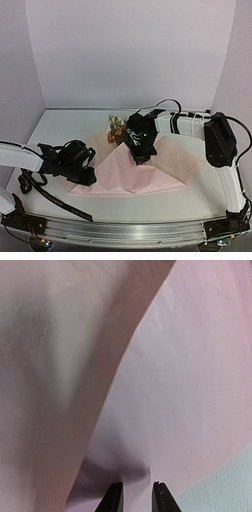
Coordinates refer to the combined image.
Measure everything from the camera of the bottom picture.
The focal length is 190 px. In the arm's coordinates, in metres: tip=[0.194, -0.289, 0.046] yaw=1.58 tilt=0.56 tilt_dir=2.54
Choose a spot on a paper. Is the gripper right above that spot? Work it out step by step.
Paper: pixel (202, 373)
Spot straight below the gripper: (120, 462)
Gap right in the picture ≈ 0.069 m
Gap up in the picture ≈ 0.067 m
Picture right, in the arm's axes = (cos(yaw), sin(yaw)) = (cos(1.58), sin(1.58)) = (-0.009, 1.000)
Picture up, in the arm's axes = (-sin(yaw), cos(yaw)) = (-1.000, -0.009)
Move = gap right · picture right + gap up · picture up = 0.069 · (-0.009, 1.000) + 0.067 · (-1.000, -0.009) = (-0.068, 0.068) m
Goal = tip + move = (0.194, -0.289) + (-0.068, 0.068) = (0.126, -0.221) m
Length of the move = √((-0.068)² + 0.068²) = 0.096 m
Lined up (within 0.02 m)? 0.096 ≥ 0.02, so no
